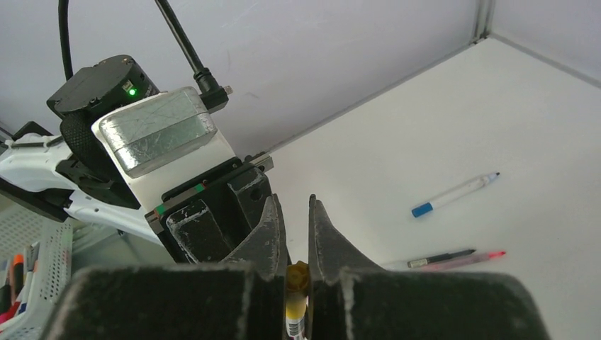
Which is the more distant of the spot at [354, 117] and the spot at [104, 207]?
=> spot at [354, 117]
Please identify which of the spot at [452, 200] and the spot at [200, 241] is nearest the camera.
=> spot at [200, 241]
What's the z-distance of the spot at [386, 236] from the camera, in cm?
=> 52.3
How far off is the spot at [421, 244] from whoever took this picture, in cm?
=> 49.9
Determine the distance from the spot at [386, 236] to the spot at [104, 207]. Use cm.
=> 44.0
